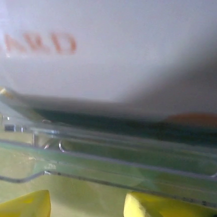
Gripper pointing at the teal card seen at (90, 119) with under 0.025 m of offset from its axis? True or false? False.
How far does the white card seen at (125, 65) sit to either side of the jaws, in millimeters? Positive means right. 14
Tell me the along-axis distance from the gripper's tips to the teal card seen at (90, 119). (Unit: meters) 0.011
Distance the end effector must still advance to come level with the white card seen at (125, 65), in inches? 0.4
